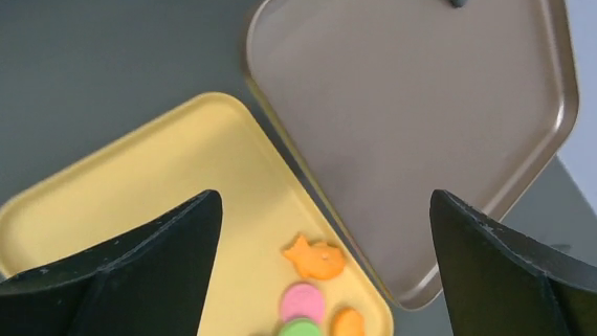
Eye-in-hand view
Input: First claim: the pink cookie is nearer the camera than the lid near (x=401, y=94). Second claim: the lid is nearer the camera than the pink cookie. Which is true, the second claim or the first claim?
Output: the second claim
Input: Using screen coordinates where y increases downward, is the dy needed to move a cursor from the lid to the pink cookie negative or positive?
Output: positive
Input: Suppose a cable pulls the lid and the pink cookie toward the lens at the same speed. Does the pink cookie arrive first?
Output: no
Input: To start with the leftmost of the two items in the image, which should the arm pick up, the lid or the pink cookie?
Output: the pink cookie
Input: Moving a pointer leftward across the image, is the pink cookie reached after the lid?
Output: yes
